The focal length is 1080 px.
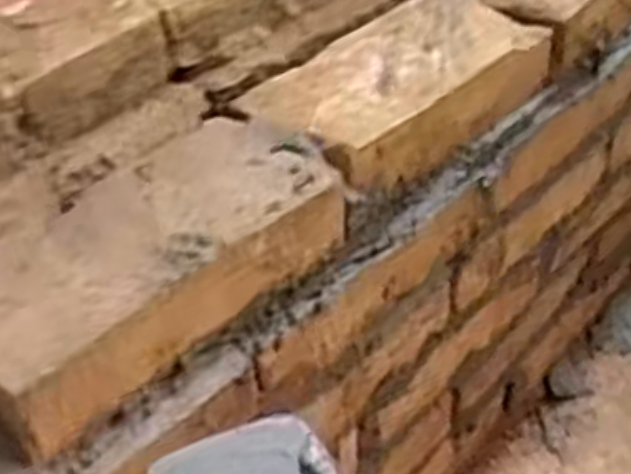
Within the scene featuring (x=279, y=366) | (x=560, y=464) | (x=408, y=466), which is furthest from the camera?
(x=560, y=464)

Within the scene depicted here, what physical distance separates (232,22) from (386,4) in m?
0.16

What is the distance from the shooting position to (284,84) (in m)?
0.74

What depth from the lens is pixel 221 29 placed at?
0.73 metres

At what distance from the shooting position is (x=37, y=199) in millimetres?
638

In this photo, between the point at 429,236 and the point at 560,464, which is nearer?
the point at 429,236

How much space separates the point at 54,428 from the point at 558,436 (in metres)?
0.61

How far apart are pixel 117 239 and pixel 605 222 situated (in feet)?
1.89

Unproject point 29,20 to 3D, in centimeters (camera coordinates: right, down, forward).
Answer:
(-16.6, -12.6, 65.4)

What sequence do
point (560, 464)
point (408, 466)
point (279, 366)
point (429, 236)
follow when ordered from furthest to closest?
point (560, 464)
point (408, 466)
point (429, 236)
point (279, 366)

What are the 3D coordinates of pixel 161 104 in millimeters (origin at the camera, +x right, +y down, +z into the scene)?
(-97, -84, 702)

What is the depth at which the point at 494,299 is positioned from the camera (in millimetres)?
889

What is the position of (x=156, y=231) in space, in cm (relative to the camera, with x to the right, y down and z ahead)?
(-8.7, -0.3, 60.8)

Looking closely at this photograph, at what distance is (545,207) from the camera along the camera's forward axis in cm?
90.2

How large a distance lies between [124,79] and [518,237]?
0.36 m

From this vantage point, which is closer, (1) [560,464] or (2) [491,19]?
(2) [491,19]

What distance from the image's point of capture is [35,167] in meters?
0.65

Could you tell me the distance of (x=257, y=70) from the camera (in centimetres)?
75.0

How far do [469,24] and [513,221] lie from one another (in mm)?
162

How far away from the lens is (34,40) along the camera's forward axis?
2.123ft

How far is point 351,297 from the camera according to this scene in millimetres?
692

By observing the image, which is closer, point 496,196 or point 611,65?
point 496,196

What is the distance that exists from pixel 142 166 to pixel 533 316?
0.45 m
